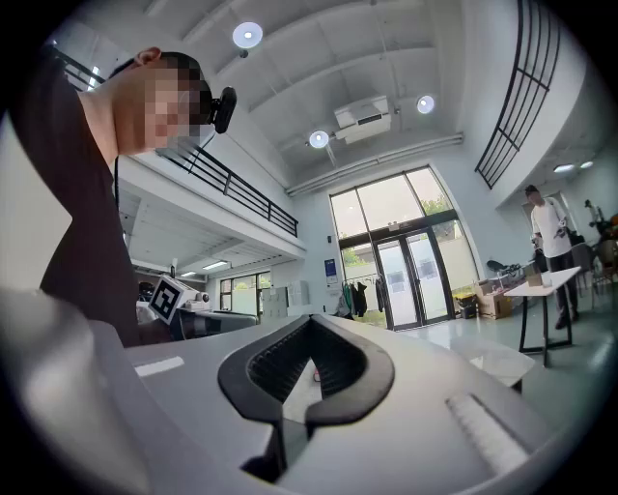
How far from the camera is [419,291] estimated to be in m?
3.03

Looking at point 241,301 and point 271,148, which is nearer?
point 271,148

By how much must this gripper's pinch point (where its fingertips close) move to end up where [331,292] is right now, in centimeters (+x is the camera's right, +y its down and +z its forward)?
(51.0, 125.1, 356.7)

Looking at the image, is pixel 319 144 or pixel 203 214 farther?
pixel 319 144

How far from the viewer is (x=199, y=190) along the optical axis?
69.19 inches

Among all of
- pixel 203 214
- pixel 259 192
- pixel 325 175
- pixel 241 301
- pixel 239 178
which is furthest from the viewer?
pixel 241 301

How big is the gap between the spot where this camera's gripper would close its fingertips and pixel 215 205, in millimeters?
2586

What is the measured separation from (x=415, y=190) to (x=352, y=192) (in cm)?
196.3

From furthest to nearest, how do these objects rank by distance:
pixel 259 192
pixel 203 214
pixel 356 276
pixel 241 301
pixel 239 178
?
pixel 241 301
pixel 356 276
pixel 259 192
pixel 239 178
pixel 203 214

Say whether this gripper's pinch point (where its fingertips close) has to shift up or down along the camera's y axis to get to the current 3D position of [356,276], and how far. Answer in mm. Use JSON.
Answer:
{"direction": "down", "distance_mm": 880}

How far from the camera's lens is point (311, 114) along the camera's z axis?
3.34m

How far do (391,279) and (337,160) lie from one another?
13.508 ft

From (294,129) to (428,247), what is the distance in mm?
5036

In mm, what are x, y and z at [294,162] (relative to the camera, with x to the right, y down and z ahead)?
(-666, -2880, 4882)

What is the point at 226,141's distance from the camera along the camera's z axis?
110.15 inches

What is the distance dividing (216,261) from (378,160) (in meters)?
5.46

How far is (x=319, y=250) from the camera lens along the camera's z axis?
4.20 meters

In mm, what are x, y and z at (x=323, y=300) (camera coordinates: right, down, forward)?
(280, 1527, 3699)

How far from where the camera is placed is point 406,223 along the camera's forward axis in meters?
3.56

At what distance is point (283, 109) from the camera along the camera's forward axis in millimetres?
3134

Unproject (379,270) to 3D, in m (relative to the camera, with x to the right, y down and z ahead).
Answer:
(1.770, 0.728, 3.590)

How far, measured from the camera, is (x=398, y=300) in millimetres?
3211

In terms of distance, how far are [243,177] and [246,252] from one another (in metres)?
2.05

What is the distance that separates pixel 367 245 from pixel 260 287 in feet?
12.45

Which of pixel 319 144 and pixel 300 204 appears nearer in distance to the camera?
pixel 319 144

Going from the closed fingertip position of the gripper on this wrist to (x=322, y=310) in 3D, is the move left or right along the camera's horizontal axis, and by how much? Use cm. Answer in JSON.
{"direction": "right", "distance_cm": 25.8}

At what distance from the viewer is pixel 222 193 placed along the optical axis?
2.16 metres
